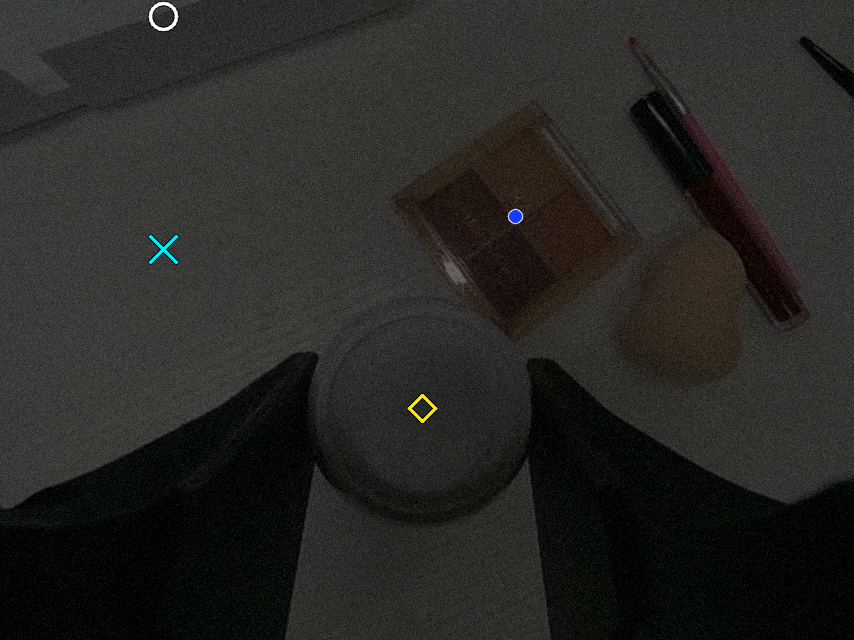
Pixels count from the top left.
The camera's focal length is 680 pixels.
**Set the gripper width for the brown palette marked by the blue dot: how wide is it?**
0.069 m

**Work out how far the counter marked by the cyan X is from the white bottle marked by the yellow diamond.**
0.155 m

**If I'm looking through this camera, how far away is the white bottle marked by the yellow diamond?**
0.124 m

